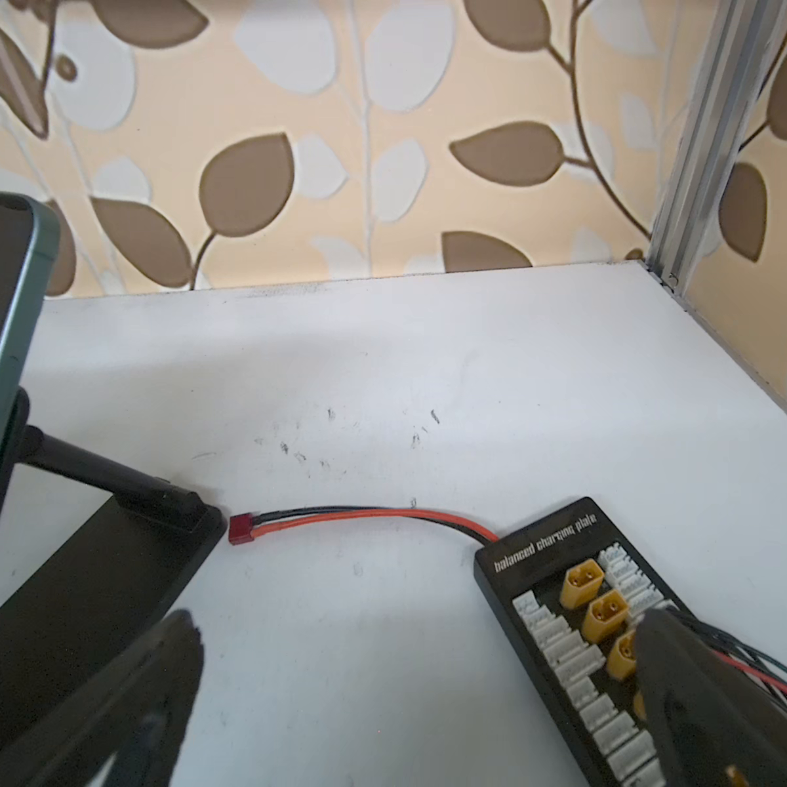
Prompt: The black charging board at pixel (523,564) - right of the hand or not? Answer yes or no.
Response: Yes.

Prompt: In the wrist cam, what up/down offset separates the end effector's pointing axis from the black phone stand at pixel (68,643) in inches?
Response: Down 3.6 inches.

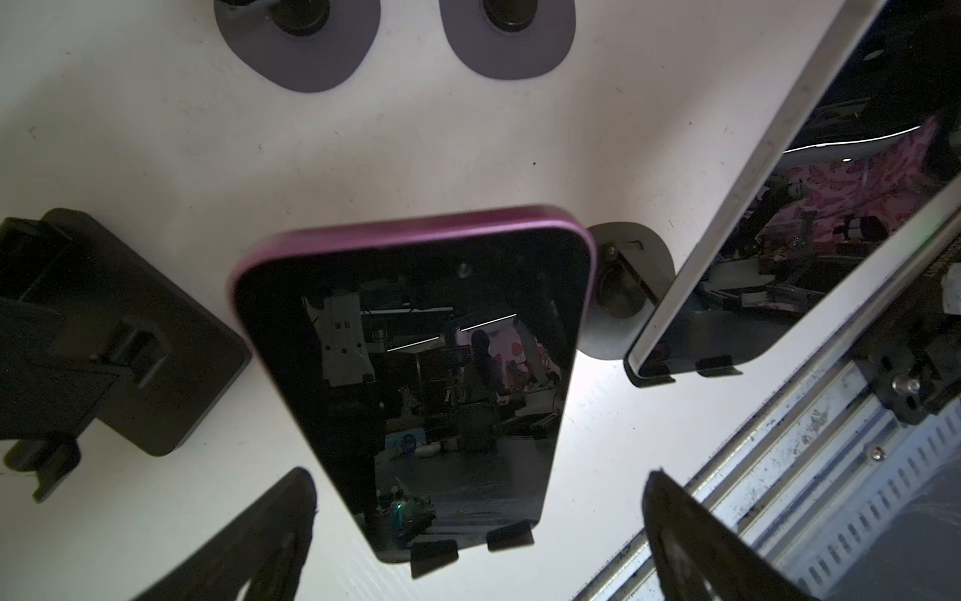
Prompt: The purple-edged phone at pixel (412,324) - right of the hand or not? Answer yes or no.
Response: No.

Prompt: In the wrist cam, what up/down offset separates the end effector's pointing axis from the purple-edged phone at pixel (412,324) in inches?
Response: Up 2.0 inches.

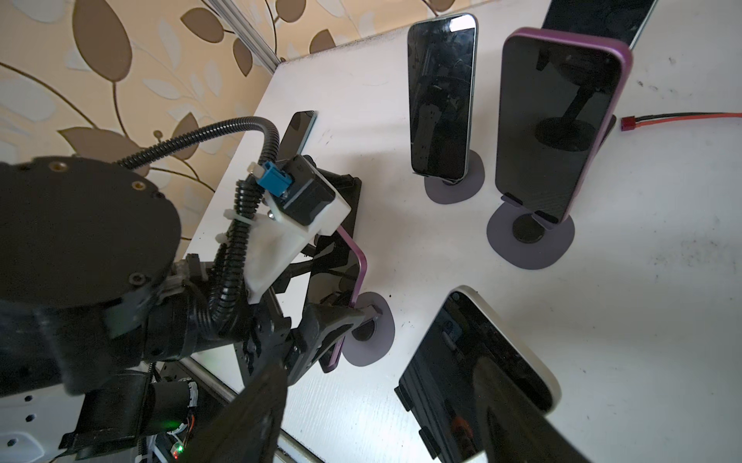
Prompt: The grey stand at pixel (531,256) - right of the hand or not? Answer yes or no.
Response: Yes.

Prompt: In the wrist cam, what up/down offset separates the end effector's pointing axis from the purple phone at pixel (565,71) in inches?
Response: Up 3.8 inches.

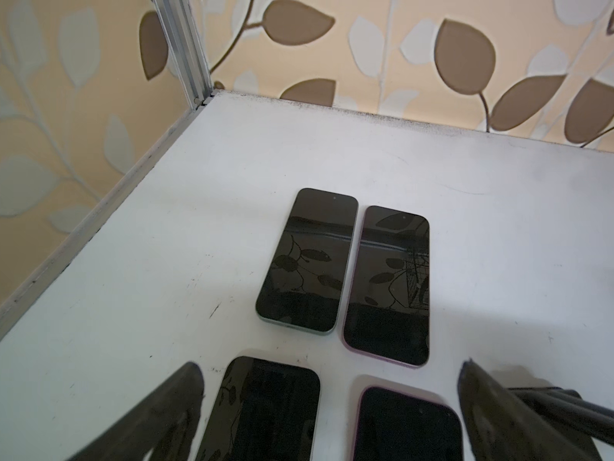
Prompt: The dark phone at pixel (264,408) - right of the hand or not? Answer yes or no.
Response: No.

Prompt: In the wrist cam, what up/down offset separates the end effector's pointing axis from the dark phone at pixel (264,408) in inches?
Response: Down 3.7 inches.

